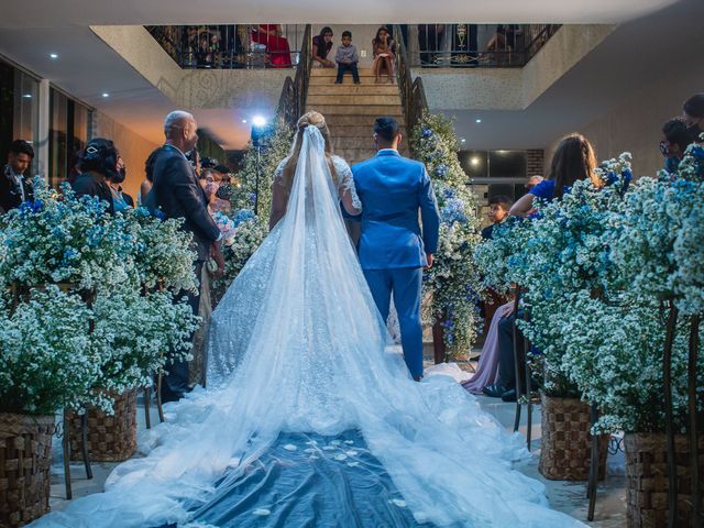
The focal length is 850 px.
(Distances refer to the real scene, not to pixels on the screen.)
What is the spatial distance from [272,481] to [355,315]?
4.83 feet

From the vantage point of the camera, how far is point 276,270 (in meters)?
4.77

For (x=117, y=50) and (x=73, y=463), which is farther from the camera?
(x=117, y=50)

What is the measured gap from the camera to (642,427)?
2789 millimetres

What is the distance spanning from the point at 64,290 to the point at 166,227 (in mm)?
839

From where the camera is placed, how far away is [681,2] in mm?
8211

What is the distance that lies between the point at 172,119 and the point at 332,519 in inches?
119

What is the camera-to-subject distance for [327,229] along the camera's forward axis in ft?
16.1

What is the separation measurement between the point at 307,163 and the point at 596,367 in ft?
8.98

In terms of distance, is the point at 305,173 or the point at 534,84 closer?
the point at 305,173

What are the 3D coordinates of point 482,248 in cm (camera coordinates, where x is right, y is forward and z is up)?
(71, 462, 9)

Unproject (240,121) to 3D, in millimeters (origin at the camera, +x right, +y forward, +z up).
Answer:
(-2061, 15648, 2630)

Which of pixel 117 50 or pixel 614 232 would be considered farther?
pixel 117 50

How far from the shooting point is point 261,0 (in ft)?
27.4

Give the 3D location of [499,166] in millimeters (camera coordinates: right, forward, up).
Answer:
(3347, 19172, 2202)

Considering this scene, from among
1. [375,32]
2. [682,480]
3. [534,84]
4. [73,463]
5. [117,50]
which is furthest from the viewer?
[375,32]

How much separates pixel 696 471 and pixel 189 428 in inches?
95.6

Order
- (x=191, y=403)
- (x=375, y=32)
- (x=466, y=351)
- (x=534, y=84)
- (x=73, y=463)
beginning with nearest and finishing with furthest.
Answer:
1. (x=73, y=463)
2. (x=191, y=403)
3. (x=466, y=351)
4. (x=534, y=84)
5. (x=375, y=32)

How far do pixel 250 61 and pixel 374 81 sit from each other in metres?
2.35

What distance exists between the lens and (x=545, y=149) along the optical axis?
18531 mm

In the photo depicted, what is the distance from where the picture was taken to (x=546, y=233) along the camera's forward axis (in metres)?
3.44

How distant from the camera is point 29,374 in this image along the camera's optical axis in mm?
2855

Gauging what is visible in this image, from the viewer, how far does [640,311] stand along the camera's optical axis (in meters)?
2.92
